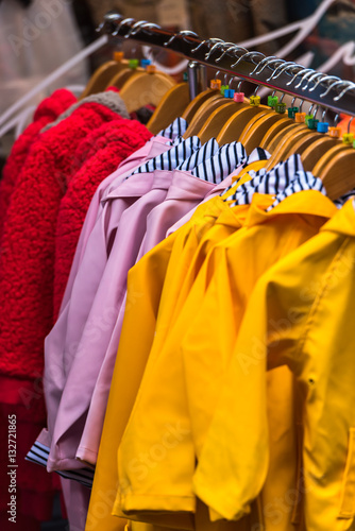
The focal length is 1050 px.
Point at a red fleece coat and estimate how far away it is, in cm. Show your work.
Pixel: (84, 188)
Endpoints: (54, 318), (122, 120)
Apparent size = √((122 − 54)² + (318 − 120)²) = 209 px
True size ≈ 35.2 cm
Depth = focal length × true size ÷ apparent size = 1050 × 35.2 ÷ 209 = 176.8 cm
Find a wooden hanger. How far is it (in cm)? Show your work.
Pixel: (145, 89)
Endpoints: (123, 100), (171, 78)
Apparent size = √((171 − 123)² + (100 − 78)²) = 53 px
True size ≈ 10.4 cm
Depth = focal length × true size ÷ apparent size = 1050 × 10.4 ÷ 53 = 206.0 cm
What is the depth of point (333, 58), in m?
2.754
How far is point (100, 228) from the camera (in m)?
1.646
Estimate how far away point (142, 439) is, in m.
1.415
